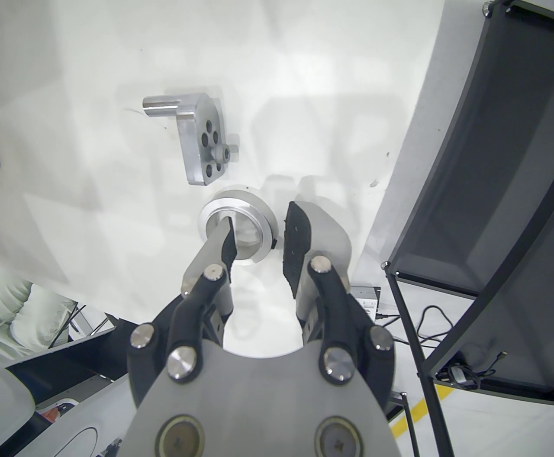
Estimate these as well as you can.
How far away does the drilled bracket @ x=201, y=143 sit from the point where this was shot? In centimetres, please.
10.1
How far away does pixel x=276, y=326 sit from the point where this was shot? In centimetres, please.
18.2
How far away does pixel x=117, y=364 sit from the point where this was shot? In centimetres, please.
54.7
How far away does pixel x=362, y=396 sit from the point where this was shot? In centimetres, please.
5.1
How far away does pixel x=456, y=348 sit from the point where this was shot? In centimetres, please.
34.9
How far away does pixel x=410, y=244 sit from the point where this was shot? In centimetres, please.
68.6
